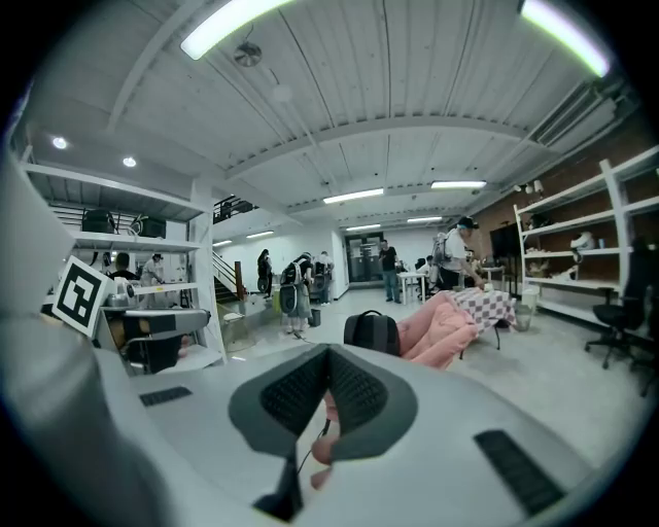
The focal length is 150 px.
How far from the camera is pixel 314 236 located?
5.00 meters

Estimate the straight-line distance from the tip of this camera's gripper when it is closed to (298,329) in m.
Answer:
2.81

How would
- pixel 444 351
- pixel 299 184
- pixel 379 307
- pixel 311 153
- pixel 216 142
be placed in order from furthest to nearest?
pixel 379 307 → pixel 299 184 → pixel 311 153 → pixel 216 142 → pixel 444 351

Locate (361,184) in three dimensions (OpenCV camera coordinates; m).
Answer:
(0.714, -1.842, 3.227)

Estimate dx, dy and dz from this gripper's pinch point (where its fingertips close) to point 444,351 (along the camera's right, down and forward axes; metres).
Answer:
(0.333, 0.190, 0.247)

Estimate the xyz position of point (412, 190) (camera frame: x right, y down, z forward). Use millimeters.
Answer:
(1965, -1810, 3256)

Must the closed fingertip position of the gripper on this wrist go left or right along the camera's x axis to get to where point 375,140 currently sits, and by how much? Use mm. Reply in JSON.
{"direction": "right", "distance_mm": 678}

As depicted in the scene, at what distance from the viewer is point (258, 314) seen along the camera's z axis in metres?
2.97

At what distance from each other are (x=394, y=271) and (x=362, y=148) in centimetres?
314.2

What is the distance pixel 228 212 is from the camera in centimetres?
501.6

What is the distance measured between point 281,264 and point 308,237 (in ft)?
4.27

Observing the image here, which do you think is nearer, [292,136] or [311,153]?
[292,136]

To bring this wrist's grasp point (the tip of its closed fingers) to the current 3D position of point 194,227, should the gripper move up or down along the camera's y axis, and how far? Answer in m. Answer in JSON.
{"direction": "up", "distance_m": 0.570}

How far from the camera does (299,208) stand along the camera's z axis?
402.4cm

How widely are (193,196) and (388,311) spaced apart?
166.70 inches

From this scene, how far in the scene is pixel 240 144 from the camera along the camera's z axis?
168.7 cm

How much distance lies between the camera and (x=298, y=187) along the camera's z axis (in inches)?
125.60

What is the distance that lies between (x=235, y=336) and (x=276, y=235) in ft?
12.21

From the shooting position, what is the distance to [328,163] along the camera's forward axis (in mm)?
2422

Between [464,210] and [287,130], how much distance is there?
19.805ft

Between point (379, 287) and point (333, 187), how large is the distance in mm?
4299

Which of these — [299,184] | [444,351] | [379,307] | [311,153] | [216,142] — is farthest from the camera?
[379,307]

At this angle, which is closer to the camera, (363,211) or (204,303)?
(204,303)

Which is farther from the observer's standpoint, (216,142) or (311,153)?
(311,153)

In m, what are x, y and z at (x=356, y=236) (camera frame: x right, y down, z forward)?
(1.012, -1.153, 5.806)

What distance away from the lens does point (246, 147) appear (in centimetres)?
177.9

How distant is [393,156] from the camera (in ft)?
7.42
